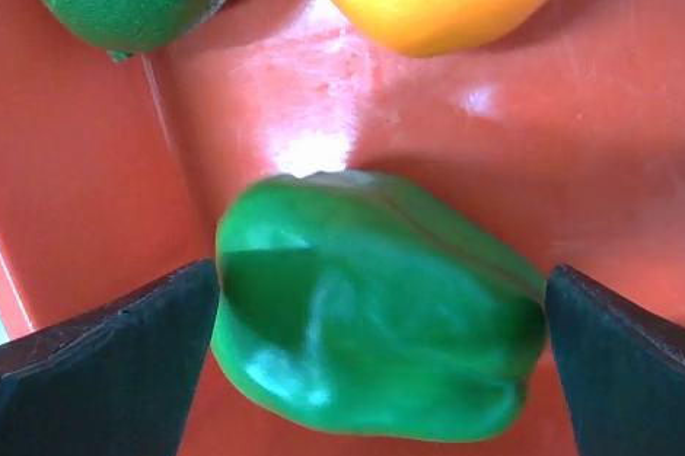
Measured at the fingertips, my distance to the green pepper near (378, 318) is 0.019 meters.
